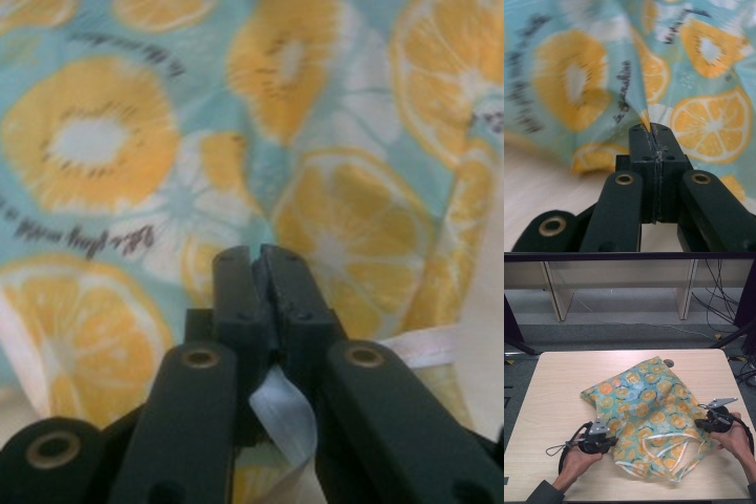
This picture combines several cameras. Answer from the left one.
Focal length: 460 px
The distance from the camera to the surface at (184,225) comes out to 13.0 centimetres.
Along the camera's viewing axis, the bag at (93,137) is 15.2 centimetres out.
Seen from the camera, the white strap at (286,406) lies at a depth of 8.1 centimetres.
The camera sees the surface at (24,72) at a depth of 16.1 centimetres.
